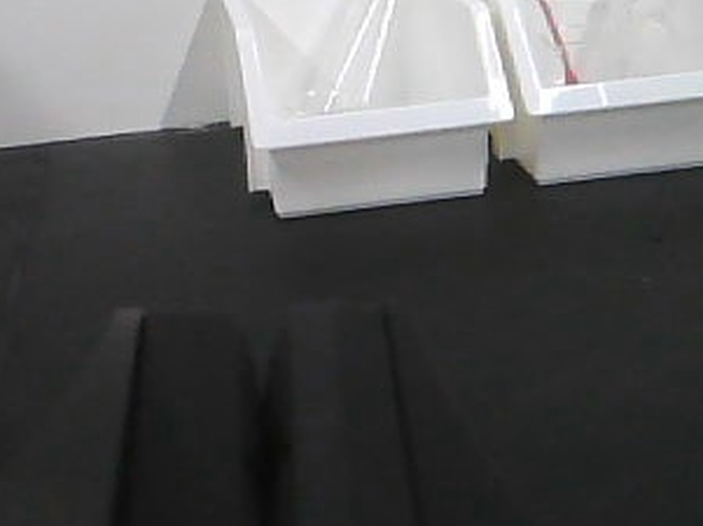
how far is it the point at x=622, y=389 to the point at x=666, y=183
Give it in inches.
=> Around 9.3 in, point to point.
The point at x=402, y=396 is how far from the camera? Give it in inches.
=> Estimated at 4.0 in.
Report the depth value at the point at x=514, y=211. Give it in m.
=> Roughly 0.680 m from the viewpoint.
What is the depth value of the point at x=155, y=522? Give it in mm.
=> The camera is 87 mm from the point at x=155, y=522.
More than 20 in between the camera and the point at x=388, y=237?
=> Yes.
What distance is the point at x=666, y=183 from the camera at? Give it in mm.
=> The depth is 709 mm.
